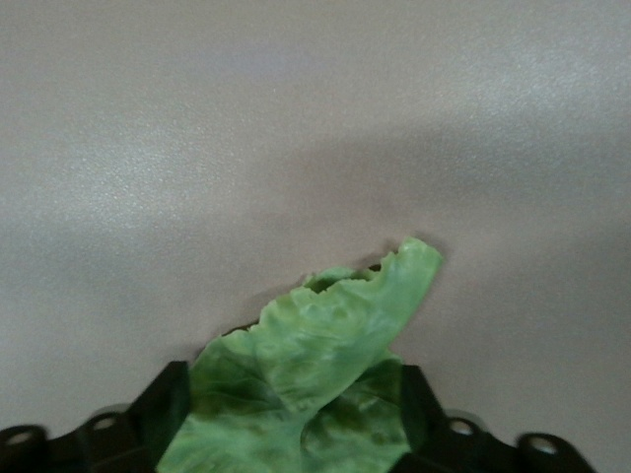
What's the range from the camera to the green lettuce @ (315, 380) in centimeters? Leave out the unit. Answer: 13.2
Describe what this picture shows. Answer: A piece of green lettuce sits between two black gripper fingers over a plain greyish surface.
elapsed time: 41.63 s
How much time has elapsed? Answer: 41.63 s
What's the length of the vector from the point at (570, 109) to the green lettuce @ (315, 380) in centimeters? Leave out the unit. Answer: 12.9
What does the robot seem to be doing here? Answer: gripping a lettuce leaf
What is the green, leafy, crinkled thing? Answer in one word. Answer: lettuce
What depth does the camera see the point at (570, 109) at in centimeters? Leave out the unit. Answer: 13.2
How far away from the viewer does the point at (45, 151) sit in centimeters? Leave out the unit. Answer: 14.0
